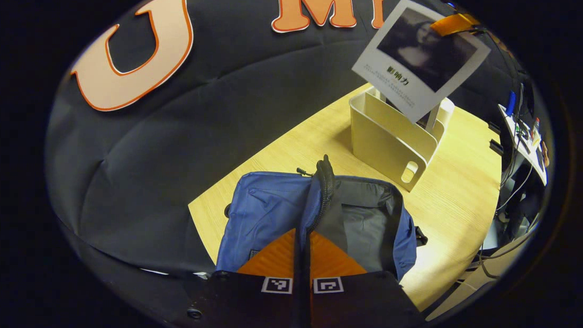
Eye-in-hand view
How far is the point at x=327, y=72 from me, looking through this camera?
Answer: The point at x=327, y=72 sits 49.2 centimeters from the camera.
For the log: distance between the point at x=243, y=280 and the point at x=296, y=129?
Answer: The direct distance between the point at x=243, y=280 and the point at x=296, y=129 works out to 55.3 centimeters.
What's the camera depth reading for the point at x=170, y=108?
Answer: From where the picture was taken, the point at x=170, y=108 is about 27.2 centimeters away.
